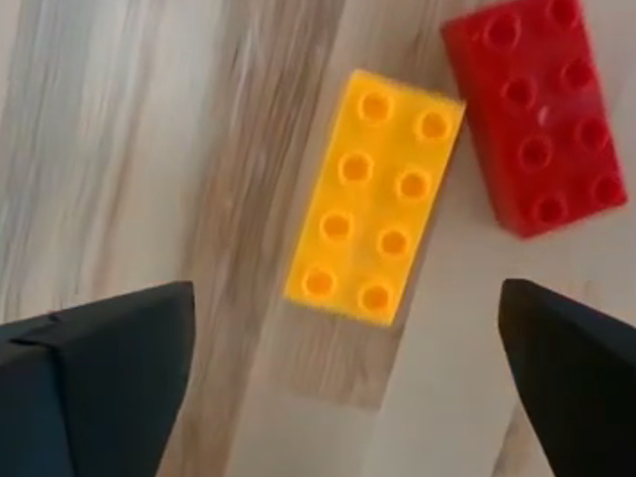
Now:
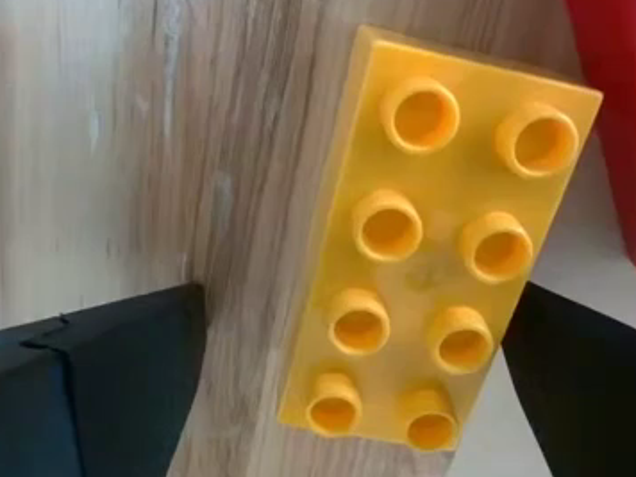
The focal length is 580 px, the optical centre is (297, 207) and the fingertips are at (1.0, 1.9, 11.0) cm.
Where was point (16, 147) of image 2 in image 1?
[145, 123]
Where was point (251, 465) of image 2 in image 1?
[254, 363]
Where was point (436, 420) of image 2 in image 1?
[379, 291]
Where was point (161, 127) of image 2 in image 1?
[230, 116]
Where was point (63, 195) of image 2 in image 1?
[168, 151]
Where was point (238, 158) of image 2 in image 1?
[271, 139]
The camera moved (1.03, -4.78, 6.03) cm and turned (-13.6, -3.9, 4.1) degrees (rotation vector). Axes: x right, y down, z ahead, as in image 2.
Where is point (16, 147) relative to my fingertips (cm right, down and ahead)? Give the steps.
Match in image 1: (145, 123)
Lens distortion: small
Without the rotation = (145, 123) rotated by (13.6, 3.9, -4.1) degrees = (168, -12)
Disparity in y = -12 − 147 = -159 px
Pixels from centre = -12 − 207 = -219 px
Depth = (focal length × move down − pixels from centre × move ahead) ÷ disparity = (580 × (-4.78) − (-219) × 6.03) ÷ (-159) = (-2772.4 − (-1320.57)) ÷ (-159) = -1451.83 ÷ (-159) = 9.1 cm
Right of the camera = (x − centre x) × depth ÷ focal length = (16 − 297) × 9.1 ÷ 580 = -4.4 cm
Down from the camera = (y − centre y) × depth ÷ focal length = (147 − 207) × 9.1 ÷ 580 = -0.9 cm
From the fingertips = (right, down, depth) − fingertips = (-4.4, -0.9, 9.1) − (1.0, 1.9, 11.0) = (-5.4, -2.8, -1.9) cm
Is that point where the fingertips would close? no
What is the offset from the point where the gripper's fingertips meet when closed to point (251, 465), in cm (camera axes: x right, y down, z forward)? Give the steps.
Match in image 1: (254, 363)
Lens distortion: small
Without the rotation = (254, 363) rotated by (13.6, 3.9, -4.1) degrees = (301, 223)
Disparity in y = 223 − 465 = -242 px
Pixels from centre = 223 − 207 = 16 px
Depth = (focal length × move down − pixels from centre × move ahead) ÷ disparity = (580 × (-4.78) − 16 × 6.03) ÷ (-242) = (-2772.4 − 96.48) ÷ (-242) = -2868.88 ÷ (-242) = 11.9 cm
Right of the camera = (x − centre x) × depth ÷ focal length = (251 − 297) × 11.9 ÷ 580 = -0.9 cm
Down from the camera = (y − centre y) × depth ÷ focal length = (465 − 207) × 11.9 ÷ 580 = 5.3 cm
From the fingertips = (right, down, depth) − fingertips = (-0.9, 5.3, 11.9) − (1.0, 1.9, 11.0) = (-1.9, 3.4, 0.9) cm
Is that point where the fingertips would close? no
